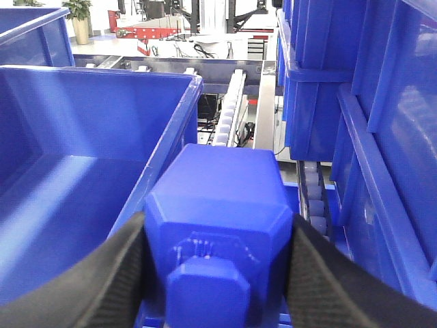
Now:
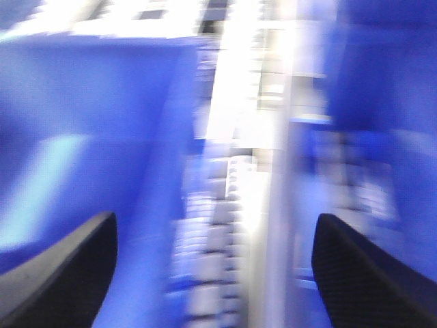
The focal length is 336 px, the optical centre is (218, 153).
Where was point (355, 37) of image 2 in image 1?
[327, 74]
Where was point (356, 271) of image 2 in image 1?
on the gripper
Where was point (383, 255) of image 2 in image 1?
on the gripper
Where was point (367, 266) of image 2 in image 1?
on the gripper
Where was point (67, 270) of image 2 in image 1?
on the gripper
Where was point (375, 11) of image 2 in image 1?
[340, 54]
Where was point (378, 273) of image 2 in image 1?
on the gripper
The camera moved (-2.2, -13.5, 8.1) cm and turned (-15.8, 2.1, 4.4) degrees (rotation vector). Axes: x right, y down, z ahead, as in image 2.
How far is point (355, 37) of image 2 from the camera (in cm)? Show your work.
Same point in image 1: (327, 74)
Lens distortion: small
With the camera's turn undone = (327, 74) rotated by (15.8, -2.1, -4.4) degrees = (314, -41)
Disparity in y = -41 - 37 = -78 px
Pixels from centre = -41 - 153 = -194 px
Depth = (focal length * move down - pixels from centre * move ahead) / disparity = (336 * (-13.5) - (-194) * 8.1) / (-78) = (-4536 - (-1571.4)) / (-78) = -2964.6 / (-78) = 38.0 cm
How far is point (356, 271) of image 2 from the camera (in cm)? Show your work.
Same point in image 1: it moves with the camera, so can't triangulate
Depth ≈ 9.4 cm
